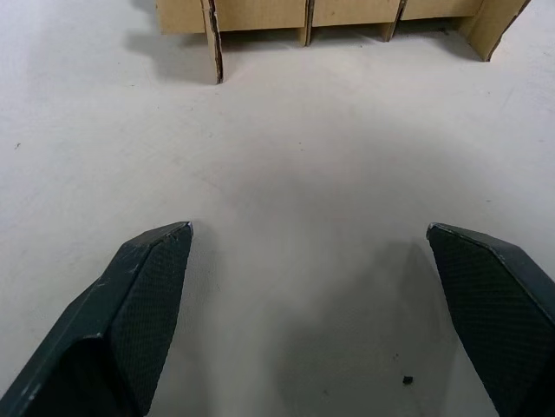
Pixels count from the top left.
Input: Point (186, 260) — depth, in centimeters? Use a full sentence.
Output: The camera is separated from point (186, 260) by 9.7 centimeters.
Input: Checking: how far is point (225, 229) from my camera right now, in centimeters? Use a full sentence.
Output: Point (225, 229) lies at roughly 10.6 centimeters from the camera.
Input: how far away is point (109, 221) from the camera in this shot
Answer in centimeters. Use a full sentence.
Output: The z-distance from the camera to point (109, 221) is 10.6 centimeters.
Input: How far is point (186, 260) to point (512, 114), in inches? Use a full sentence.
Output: The distance separating point (186, 260) and point (512, 114) is roughly 5.8 inches.
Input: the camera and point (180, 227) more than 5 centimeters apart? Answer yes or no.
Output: Yes.
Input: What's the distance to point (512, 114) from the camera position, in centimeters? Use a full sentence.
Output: Point (512, 114) has a depth from the camera of 14.5 centimeters.
